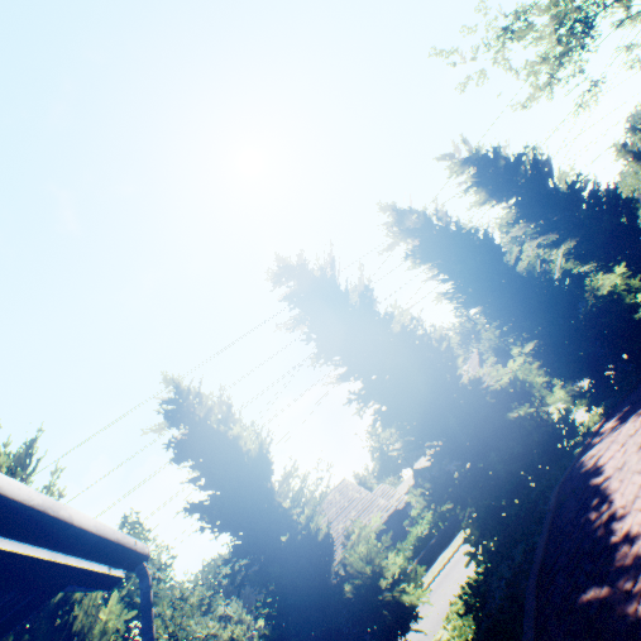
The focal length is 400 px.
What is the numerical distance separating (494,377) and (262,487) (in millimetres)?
6776

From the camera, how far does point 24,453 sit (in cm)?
1072

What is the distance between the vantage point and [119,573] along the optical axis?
150 inches

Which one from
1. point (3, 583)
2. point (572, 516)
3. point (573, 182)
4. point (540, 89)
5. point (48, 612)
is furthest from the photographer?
point (540, 89)

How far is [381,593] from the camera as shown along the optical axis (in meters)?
9.27

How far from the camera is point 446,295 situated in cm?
1529

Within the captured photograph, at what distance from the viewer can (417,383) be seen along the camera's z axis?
446 inches

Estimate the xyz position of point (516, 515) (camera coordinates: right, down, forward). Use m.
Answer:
(3.67, 3.65, 8.13)

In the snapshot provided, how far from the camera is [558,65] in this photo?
3043 centimetres

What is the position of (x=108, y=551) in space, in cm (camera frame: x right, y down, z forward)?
(-170, 183, 323)

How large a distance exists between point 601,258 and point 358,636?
53.1 ft

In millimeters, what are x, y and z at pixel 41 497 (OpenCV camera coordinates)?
(-1626, 1020, 2310)

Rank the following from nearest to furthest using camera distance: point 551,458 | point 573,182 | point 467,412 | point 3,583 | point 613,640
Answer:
point 3,583 → point 613,640 → point 551,458 → point 467,412 → point 573,182

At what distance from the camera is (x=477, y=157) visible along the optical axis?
19.0m

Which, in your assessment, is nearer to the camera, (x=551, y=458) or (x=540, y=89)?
(x=551, y=458)

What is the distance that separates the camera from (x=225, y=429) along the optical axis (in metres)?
10.2

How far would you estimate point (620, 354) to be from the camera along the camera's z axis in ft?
46.7

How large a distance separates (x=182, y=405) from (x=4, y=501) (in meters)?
10.2

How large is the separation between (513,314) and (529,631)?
11482 mm

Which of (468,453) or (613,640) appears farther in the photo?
(468,453)

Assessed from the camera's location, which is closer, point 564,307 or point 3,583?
point 3,583

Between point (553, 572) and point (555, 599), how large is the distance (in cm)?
69

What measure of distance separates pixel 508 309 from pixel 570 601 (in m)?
11.3
